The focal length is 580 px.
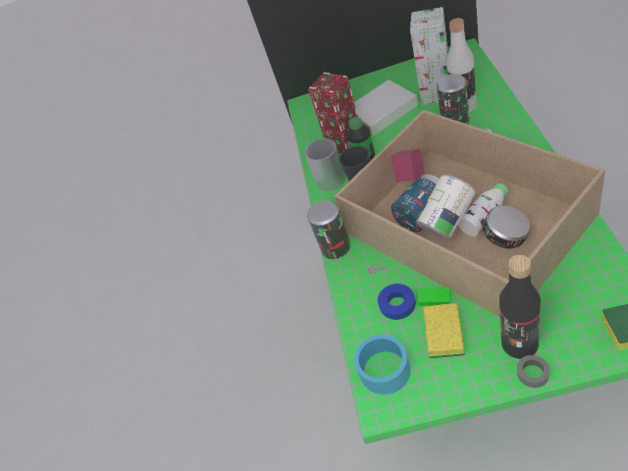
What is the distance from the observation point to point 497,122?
1.386m

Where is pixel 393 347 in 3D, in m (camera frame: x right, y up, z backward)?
(0.143, -0.201, -1.047)

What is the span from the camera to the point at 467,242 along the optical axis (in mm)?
1180

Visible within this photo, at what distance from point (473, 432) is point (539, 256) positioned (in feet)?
2.733

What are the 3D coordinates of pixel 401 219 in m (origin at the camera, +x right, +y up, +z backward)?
(0.183, 0.034, -1.218)

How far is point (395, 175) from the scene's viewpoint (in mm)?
1223

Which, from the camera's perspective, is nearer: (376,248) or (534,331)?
(534,331)

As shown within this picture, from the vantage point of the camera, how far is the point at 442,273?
1.098 meters

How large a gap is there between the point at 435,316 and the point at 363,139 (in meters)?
0.487

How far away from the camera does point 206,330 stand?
212.3cm

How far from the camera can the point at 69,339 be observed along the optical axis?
2270 millimetres

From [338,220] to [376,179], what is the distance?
159 mm

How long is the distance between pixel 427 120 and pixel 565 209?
34.6cm

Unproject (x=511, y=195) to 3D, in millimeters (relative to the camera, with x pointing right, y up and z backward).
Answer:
(412, 83, -1228)

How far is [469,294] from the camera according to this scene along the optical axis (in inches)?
42.56

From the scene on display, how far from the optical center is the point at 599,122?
2284 millimetres

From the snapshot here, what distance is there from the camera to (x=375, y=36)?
5.156ft

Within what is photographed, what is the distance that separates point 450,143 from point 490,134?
120 mm

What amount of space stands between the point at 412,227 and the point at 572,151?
51.41 inches
